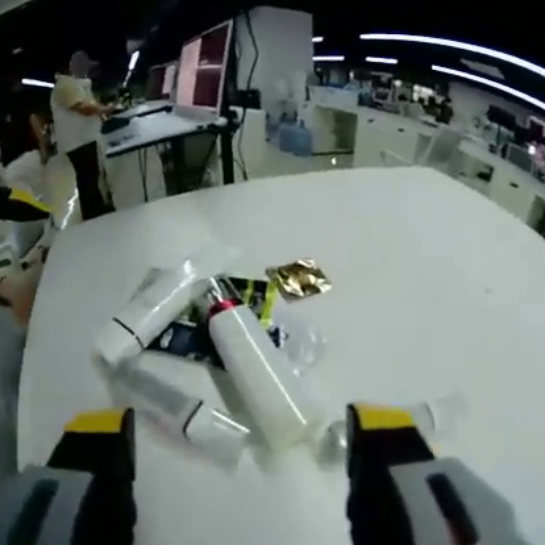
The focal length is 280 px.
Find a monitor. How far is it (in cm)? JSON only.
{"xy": [204, 61], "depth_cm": 50.2}
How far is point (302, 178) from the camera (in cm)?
59.2
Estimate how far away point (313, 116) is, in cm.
291.8
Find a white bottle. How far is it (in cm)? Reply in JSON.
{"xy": [283, 407], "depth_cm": 17.4}
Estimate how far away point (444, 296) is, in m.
0.287
